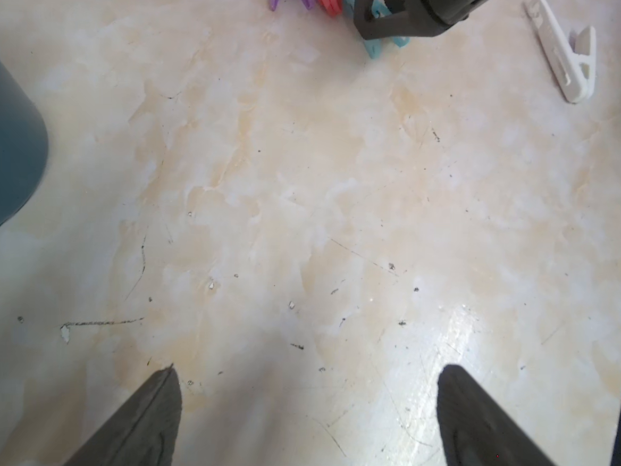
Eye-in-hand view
Which way should the gripper move sideways to get away from the white clothespin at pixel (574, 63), left or right?
Answer: Left
If we drive the gripper forward 9 centimetres, do the fingertips go past the point where they'd be even with the white clothespin? (yes/no)
Answer: No
